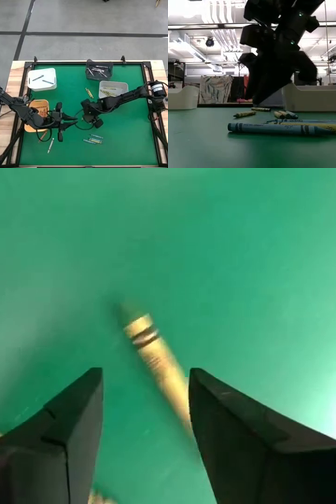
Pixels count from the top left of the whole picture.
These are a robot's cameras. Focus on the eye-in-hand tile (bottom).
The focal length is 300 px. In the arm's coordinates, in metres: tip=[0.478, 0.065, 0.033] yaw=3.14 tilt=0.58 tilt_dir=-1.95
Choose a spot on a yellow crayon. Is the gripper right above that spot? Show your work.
Yellow crayon: pixel (158, 365)
Spot straight below the gripper: (131, 385)
Gap right in the picture ≈ 0.013 m
Gap up in the picture ≈ 0.009 m
Picture right, in the arm's axes = (cos(yaw), sin(yaw)) = (cos(3.14), sin(3.14)) = (-1.000, 0.002)
Picture up, in the arm's axes = (-sin(yaw), cos(yaw)) = (-0.002, -1.000)
Move = gap right × picture right + gap up × picture up = 0.013 × (-1.000, 0.002) + 0.009 × (-0.002, -1.000) = (-0.013, -0.009) m
New position = tip + move = (0.478, 0.065) + (-0.013, -0.009) = (0.465, 0.056) m
Distance to move = √((-0.013)² + (-0.009)²) = 0.016 m
Lined up (within 0.02 m)? 0.016 < 0.02, so yes
